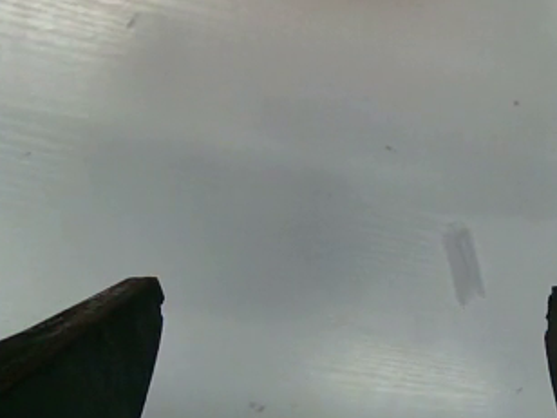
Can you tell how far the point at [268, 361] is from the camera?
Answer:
39.4 centimetres.
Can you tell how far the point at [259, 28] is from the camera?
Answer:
35.5 centimetres.
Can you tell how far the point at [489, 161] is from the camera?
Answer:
39.1 centimetres.
